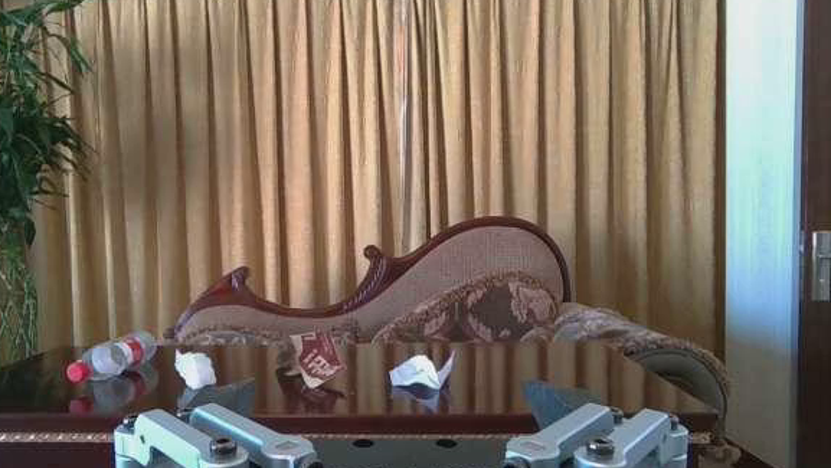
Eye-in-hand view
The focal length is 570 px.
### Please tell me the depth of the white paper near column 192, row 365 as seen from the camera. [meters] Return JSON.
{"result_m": 0.917}

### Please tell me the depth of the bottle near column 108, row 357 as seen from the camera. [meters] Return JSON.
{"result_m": 0.957}

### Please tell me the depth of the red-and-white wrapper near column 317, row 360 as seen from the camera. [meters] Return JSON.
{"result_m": 0.946}

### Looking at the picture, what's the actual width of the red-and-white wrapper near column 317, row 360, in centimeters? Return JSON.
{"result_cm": 7.3}

